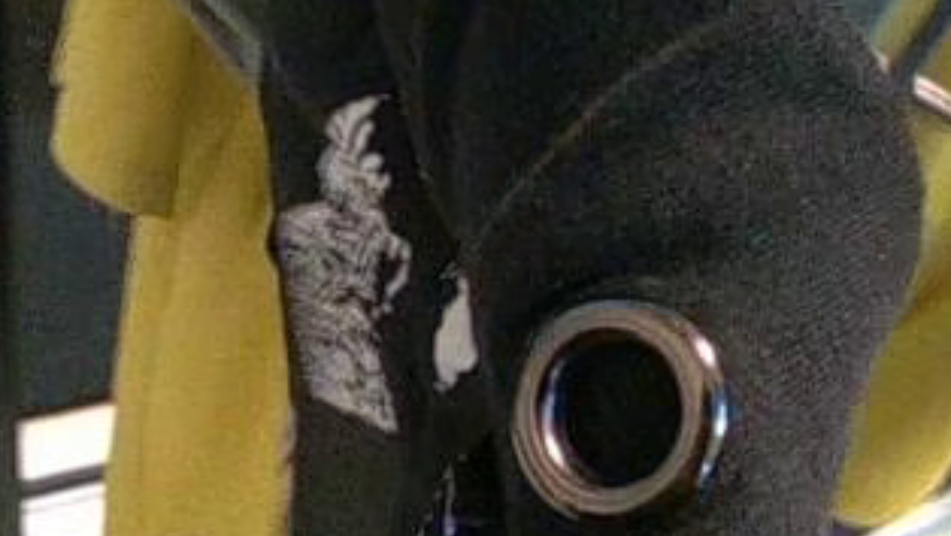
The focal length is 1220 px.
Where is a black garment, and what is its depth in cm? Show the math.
Pixel: (646, 110)
Edges: (462, 265), (914, 160)
Size in pixels = √((914 − 462)² + (265 − 160)²) = 464 px
Physical size ≈ 2.8 cm
Distance from the camera = focal length × physical size / size in pixels = 1220 × 2.8 / 464 = 7.4 cm
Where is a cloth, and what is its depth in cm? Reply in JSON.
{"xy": [149, 146], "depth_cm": 39.6}
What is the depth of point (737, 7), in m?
0.070
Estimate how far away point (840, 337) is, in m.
0.068
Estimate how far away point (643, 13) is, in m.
0.072
